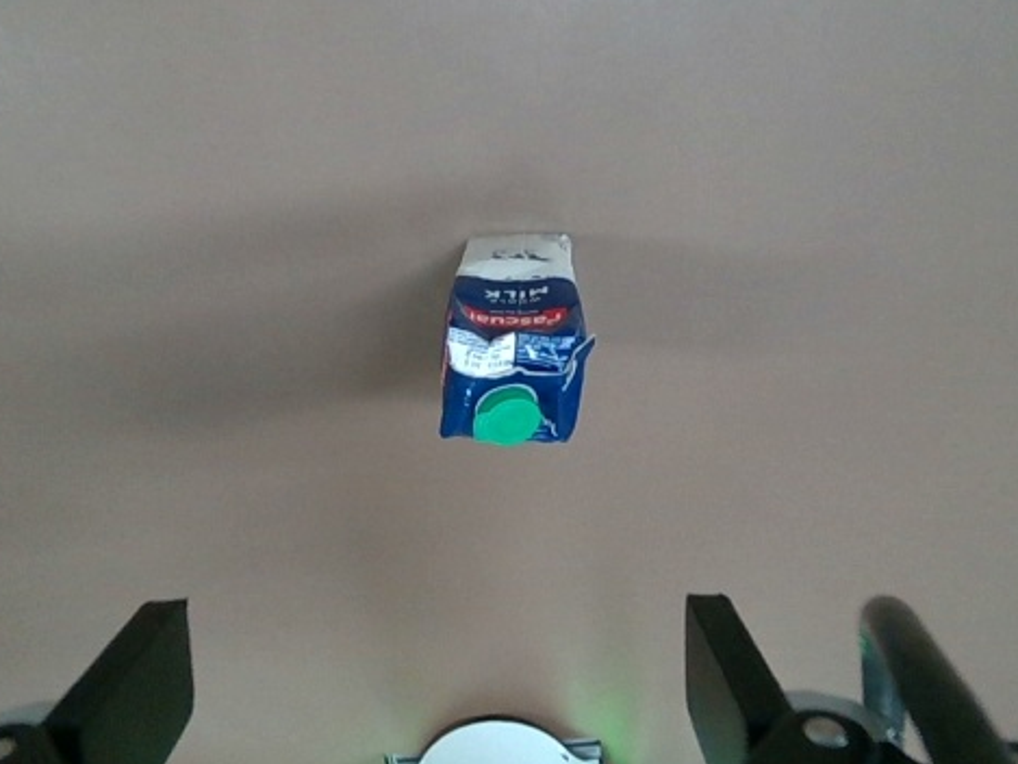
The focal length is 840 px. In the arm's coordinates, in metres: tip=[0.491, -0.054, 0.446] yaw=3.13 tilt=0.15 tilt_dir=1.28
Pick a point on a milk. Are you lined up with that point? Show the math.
Milk: pixel (515, 363)
Going straight down, the gripper lands at: (497, 224)
Error right in the picture: about 0.013 m
Error up in the picture: about -0.035 m
Picture right, in the arm's axes = (cos(yaw), sin(yaw)) = (cos(3.13), sin(3.13)) = (-1.000, 0.012)
Picture up, in the arm's axes = (-sin(yaw), cos(yaw)) = (-0.012, -1.000)
Move = error right * picture right + error up * picture up = 0.013 * (-1.000, 0.012) + (-0.035) * (-0.012, -1.000) = (-0.013, 0.035) m
New position = tip + move = (0.491, -0.054) + (-0.013, 0.035) = (0.478, -0.019) m
Distance to move = sqrt((-0.013)^2 + 0.035^2) = 0.037 m
Lined up (within 0.02 m)? 0.037 >= 0.02, so no
